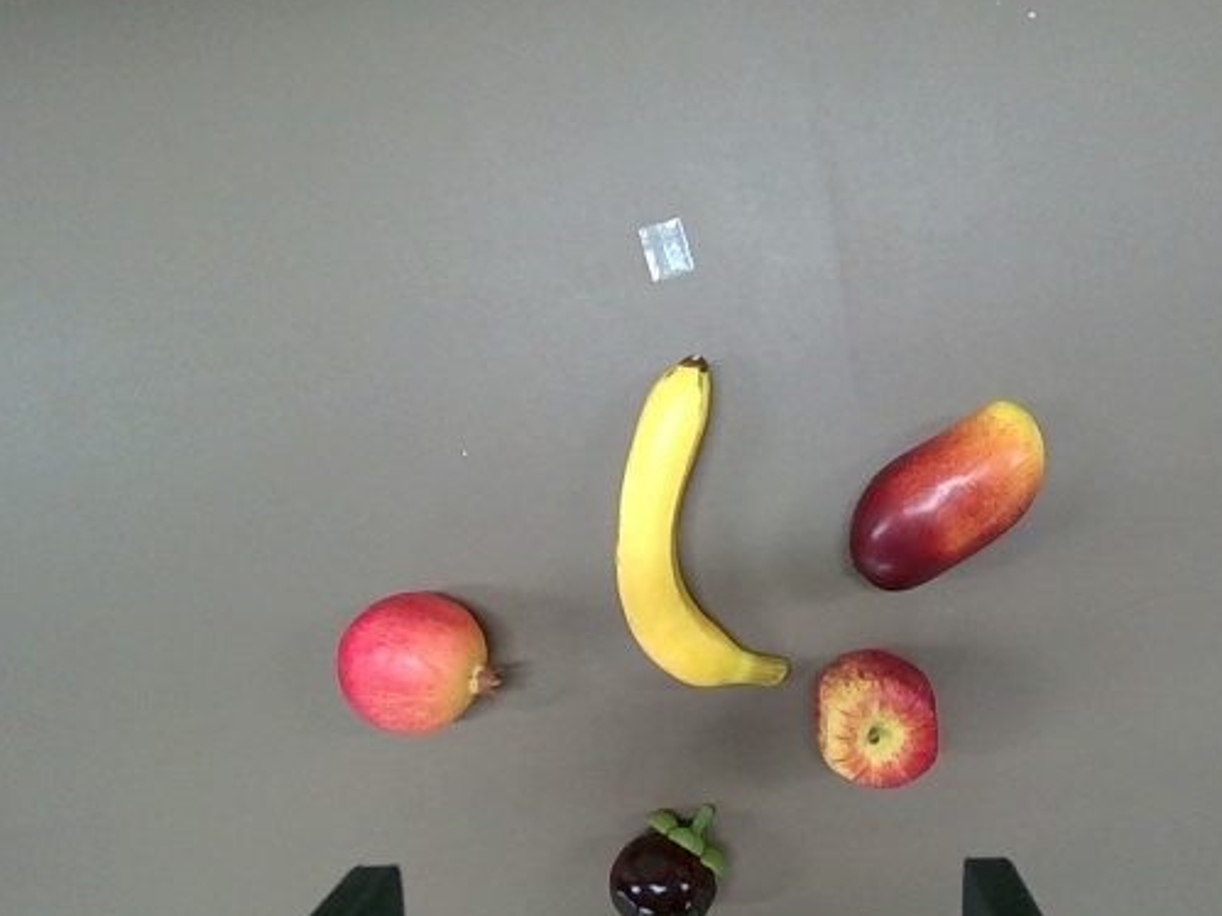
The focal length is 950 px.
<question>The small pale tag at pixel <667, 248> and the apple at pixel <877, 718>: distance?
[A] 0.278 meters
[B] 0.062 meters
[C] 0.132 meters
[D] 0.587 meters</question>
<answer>[A] 0.278 meters</answer>
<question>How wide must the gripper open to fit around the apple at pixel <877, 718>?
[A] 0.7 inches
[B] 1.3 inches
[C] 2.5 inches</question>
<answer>[C] 2.5 inches</answer>
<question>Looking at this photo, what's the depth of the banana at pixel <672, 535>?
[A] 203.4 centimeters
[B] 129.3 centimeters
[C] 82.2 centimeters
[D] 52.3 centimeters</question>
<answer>[D] 52.3 centimeters</answer>
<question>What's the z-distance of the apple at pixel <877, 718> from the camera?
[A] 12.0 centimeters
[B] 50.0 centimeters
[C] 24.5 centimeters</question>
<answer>[B] 50.0 centimeters</answer>
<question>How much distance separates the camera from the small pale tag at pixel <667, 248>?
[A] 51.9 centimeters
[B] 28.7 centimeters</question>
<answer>[A] 51.9 centimeters</answer>
